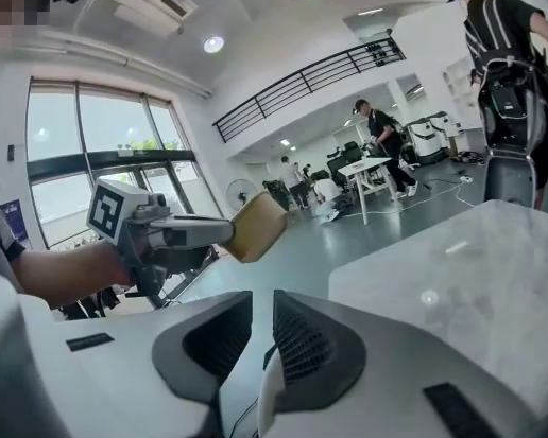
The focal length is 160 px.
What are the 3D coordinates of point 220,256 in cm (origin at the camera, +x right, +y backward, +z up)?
(-111.8, -322.0, -78.9)

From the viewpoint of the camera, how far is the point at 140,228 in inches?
6.19

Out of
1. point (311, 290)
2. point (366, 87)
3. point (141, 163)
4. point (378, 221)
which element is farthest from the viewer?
point (366, 87)

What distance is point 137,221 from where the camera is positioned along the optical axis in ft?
0.509

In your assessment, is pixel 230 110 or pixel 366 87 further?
pixel 230 110

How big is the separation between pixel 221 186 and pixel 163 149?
1.583 meters

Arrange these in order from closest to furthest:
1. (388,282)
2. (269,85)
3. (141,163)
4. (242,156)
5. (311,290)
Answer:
1. (388,282)
2. (311,290)
3. (141,163)
4. (269,85)
5. (242,156)

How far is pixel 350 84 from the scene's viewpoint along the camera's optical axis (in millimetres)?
3039

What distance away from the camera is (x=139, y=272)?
0.172m

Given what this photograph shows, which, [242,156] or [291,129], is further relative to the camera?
[242,156]

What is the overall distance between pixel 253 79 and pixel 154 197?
201.22 inches

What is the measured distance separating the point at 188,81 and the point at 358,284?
17.028 ft

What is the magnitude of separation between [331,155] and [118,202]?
4.191m

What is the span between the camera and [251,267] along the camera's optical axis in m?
2.268

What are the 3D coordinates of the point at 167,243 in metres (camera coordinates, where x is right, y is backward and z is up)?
(-0.124, -0.164, -0.030)

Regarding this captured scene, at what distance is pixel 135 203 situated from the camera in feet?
0.531

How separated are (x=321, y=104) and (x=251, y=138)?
204.6 cm

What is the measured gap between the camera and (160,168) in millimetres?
2598

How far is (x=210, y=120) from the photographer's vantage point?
4.126 meters

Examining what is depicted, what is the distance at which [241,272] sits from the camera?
2.256 meters

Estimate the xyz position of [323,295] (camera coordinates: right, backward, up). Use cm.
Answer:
(40.9, -123.5, -62.9)

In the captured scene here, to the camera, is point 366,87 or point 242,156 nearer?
point 366,87

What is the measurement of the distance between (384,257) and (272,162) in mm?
6918
